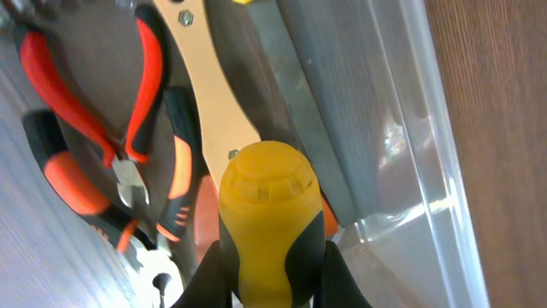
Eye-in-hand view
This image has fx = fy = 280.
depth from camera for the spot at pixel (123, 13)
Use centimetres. 15.4
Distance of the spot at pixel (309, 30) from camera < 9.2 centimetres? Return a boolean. False
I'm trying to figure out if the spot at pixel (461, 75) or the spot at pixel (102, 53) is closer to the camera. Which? spot at pixel (102, 53)
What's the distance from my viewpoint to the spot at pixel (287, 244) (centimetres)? 7.2
